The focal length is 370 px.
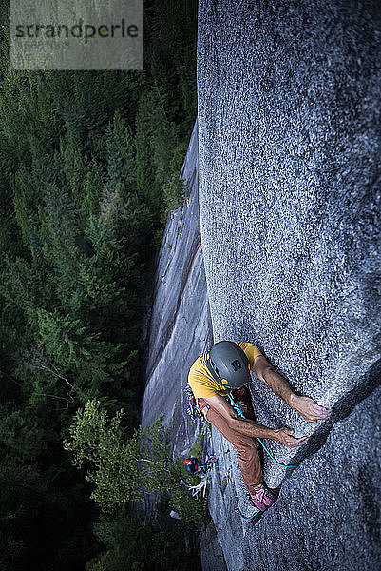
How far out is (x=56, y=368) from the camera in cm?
1602

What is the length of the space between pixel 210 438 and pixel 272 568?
129 inches

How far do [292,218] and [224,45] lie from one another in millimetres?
1697

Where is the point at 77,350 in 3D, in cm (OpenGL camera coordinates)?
(-457, -263, -1476)

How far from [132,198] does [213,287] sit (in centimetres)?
1415

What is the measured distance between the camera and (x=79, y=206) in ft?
71.6

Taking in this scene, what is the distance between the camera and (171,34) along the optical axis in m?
18.8

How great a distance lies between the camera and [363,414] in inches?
82.7

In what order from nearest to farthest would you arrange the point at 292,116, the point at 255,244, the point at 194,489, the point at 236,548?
the point at 292,116
the point at 255,244
the point at 236,548
the point at 194,489

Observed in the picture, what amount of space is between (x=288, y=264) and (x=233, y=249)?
1159 mm

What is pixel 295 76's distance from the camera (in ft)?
6.47

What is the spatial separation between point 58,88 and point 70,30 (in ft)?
16.0

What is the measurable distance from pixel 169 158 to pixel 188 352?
35.1 ft

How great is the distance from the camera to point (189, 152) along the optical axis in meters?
11.9

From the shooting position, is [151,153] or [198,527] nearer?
[198,527]

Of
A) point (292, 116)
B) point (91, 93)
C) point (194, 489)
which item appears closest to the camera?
point (292, 116)

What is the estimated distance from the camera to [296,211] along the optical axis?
6.97 feet

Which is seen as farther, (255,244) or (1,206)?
(1,206)

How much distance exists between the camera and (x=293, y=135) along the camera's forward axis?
2029mm

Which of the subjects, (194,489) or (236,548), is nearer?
(236,548)

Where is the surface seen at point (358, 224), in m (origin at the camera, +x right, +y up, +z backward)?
(0.80, 0.29, -1.74)

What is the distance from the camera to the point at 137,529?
10.0 m

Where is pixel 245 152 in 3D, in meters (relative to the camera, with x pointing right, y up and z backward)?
(0.41, 0.99, -2.73)
